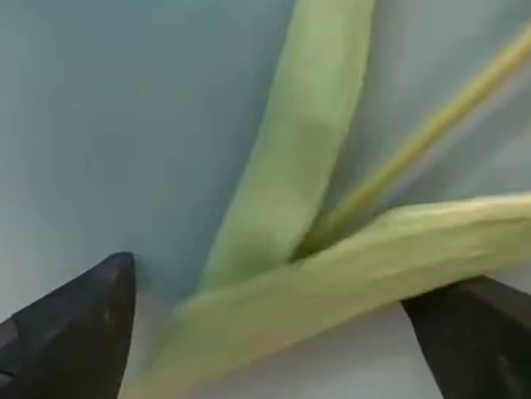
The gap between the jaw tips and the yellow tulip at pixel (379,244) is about 1 in.
